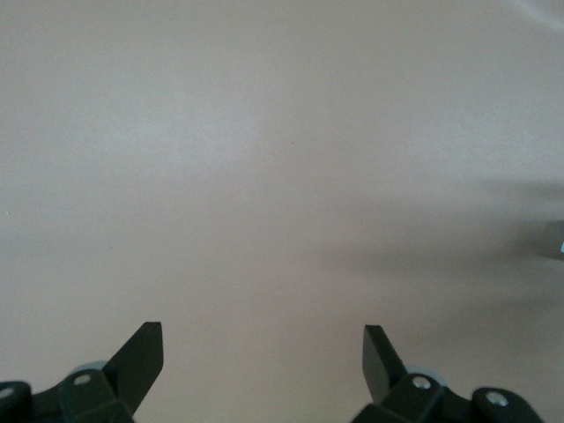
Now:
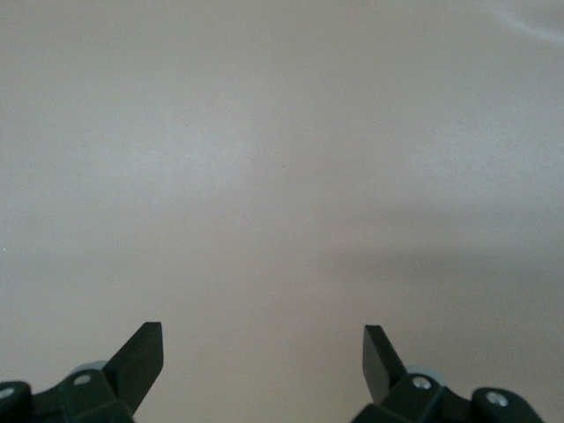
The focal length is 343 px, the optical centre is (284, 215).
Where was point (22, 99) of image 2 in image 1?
[28, 60]
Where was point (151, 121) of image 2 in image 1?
[161, 90]
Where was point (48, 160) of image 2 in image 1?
[54, 126]
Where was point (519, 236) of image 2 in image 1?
[516, 221]
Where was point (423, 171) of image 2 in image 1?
[429, 154]
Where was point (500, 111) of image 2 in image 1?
[507, 98]
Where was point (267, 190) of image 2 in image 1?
[275, 166]
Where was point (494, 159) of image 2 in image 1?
[498, 146]
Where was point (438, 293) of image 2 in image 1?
[436, 273]
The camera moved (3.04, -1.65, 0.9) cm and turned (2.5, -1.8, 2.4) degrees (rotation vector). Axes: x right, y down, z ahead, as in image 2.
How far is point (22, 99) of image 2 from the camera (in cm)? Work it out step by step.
In image 1: (28, 60)
Lens distortion: small
Corrected for the turn = (28, 60) rotated by (-2.5, 1.8, -2.4) degrees = (43, 91)
Shift in x = 43 - 22 = 21 px
Pixels from centre = 43 - 284 = -241 px
Depth = (focal length * move right - pixels from centre * move ahead) / shift = (343 * 3.04 - (-241) * 0.9) / 21 = (1042.72 - (-216.9)) / 21 = 1259.62 / 21 = 60.0 cm
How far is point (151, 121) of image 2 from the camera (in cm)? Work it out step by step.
In image 1: (161, 90)
Lens distortion: small
Corrected for the turn = (161, 90) rotated by (-2.5, 1.8, -2.4) degrees = (170, 113)
Shift in x = 170 - 151 = 19 px
Pixels from centre = 170 - 284 = -114 px
Depth = (focal length * move right - pixels from centre * move ahead) / shift = (343 * 3.04 - (-114) * 0.9) / 19 = (1042.72 - (-102.6)) / 19 = 1145.32 / 19 = 60.3 cm
